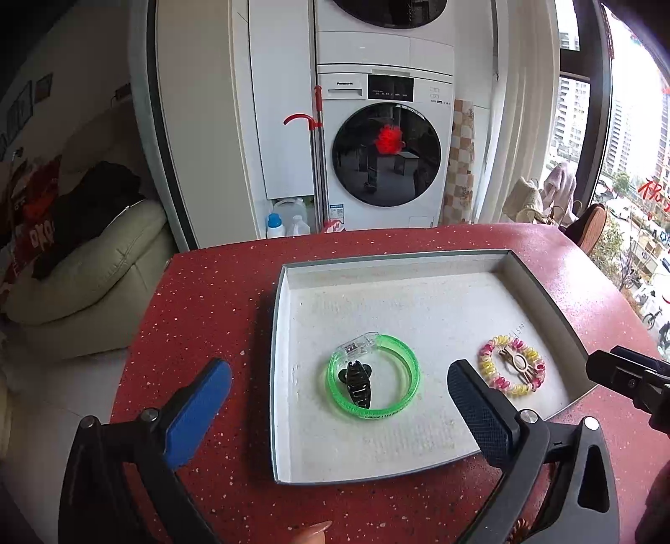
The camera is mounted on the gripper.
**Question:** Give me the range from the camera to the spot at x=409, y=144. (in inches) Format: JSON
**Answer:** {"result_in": 38.6}

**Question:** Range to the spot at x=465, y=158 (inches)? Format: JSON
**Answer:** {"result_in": 42.5}

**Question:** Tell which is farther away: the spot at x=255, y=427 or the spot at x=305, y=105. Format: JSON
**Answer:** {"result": "spot at x=305, y=105"}

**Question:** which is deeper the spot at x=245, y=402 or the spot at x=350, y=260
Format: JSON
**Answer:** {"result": "spot at x=350, y=260"}

